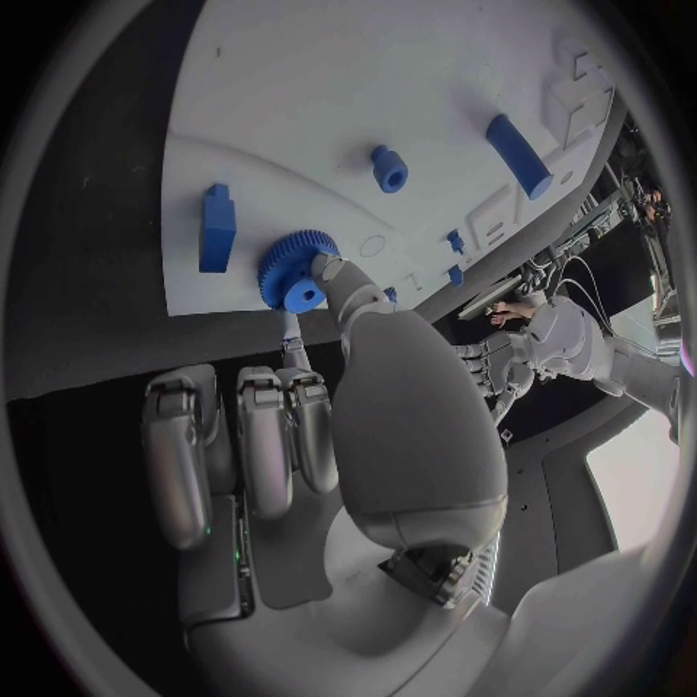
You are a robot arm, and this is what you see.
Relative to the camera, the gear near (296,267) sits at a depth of 4.7 inches.
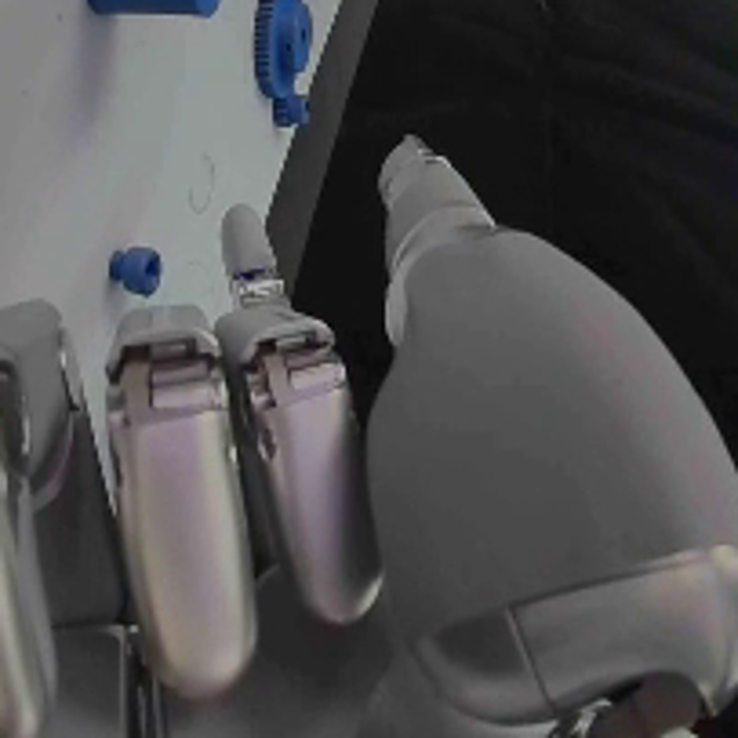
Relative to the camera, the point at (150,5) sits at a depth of 4.2 inches.
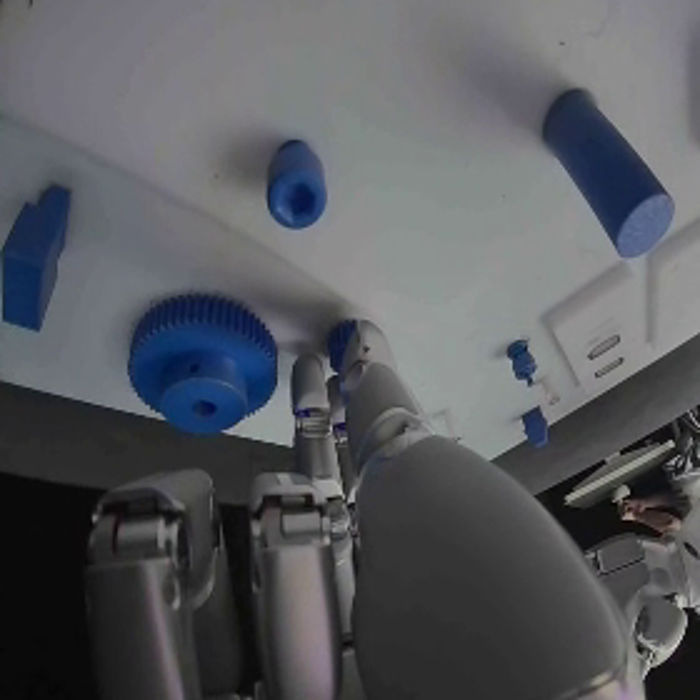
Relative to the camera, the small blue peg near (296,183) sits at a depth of 2.7 inches.
